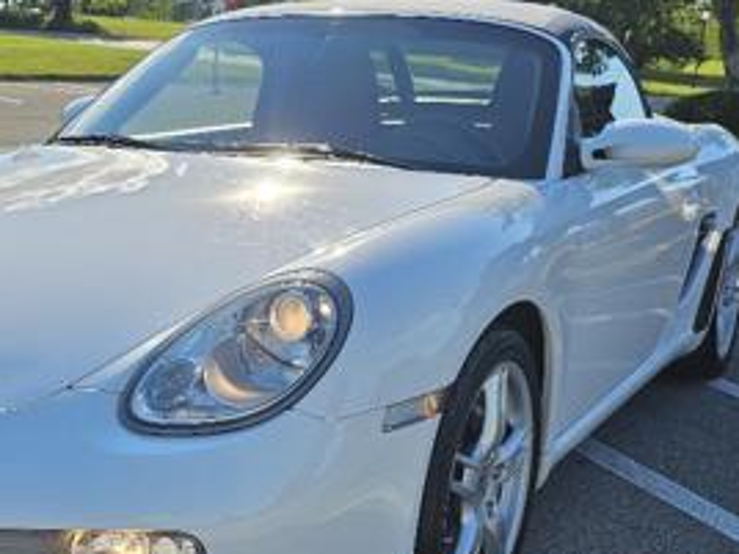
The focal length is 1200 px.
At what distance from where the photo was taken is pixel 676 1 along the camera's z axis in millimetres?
21217

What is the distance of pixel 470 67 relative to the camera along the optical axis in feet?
11.5

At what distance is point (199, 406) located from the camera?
1982 mm

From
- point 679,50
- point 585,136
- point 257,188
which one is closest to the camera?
point 257,188

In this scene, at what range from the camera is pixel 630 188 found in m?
3.51

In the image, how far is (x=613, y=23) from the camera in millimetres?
26267

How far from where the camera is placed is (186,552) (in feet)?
6.17

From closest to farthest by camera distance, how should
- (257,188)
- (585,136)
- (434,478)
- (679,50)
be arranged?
1. (434,478)
2. (257,188)
3. (585,136)
4. (679,50)

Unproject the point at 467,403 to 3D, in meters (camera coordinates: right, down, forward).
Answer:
(0.19, 0.26, 2.42)

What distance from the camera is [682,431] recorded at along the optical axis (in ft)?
14.2

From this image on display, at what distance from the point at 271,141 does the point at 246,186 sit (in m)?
0.47

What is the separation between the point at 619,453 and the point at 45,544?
2594mm

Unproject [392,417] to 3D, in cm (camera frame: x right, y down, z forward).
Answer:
(4, 26, 216)

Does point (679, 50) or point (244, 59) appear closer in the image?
point (244, 59)

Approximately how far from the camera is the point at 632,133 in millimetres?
3222

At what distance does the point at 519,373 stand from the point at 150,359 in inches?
40.8

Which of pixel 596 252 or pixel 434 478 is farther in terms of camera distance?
pixel 596 252

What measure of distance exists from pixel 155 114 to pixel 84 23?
56991 mm

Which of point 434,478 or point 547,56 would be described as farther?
point 547,56

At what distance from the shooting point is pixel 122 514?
1.83m

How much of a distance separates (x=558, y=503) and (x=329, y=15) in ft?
5.29

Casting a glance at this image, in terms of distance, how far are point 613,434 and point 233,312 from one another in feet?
7.94

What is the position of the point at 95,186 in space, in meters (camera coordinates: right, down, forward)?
(-0.66, -0.22, 2.87)
